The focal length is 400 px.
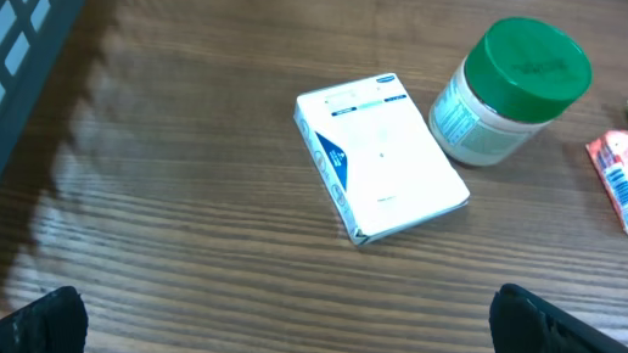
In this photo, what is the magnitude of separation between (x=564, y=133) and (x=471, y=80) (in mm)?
137

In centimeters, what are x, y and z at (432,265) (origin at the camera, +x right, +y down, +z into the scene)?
(7.6, 5.8, 26.1)

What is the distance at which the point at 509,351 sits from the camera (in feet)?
0.292

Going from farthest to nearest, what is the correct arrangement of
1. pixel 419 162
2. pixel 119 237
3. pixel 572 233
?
pixel 572 233
pixel 419 162
pixel 119 237

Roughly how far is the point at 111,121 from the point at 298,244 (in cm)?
15.8

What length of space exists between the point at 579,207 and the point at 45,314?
33.5 centimetres

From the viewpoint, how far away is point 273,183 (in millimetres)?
270

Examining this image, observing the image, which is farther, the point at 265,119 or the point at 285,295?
the point at 265,119

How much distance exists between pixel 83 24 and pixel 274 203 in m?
0.219

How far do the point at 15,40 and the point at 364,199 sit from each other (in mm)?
227

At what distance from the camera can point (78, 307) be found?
0.294ft

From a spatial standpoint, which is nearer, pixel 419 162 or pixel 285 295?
pixel 285 295

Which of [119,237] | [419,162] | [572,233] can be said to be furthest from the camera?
[572,233]

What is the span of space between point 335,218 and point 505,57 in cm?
14.2

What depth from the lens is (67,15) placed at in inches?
11.28

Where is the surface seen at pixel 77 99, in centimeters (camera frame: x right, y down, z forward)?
(-17.2, -5.6, 27.4)

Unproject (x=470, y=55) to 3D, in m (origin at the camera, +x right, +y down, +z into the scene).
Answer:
(0.098, -0.076, 0.252)

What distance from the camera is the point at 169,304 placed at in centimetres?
22.5

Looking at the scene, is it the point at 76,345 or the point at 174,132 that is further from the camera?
the point at 174,132

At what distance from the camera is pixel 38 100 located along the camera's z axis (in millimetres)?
269

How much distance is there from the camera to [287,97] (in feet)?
0.997

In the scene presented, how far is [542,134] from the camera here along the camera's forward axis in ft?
1.072

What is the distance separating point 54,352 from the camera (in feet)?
0.264
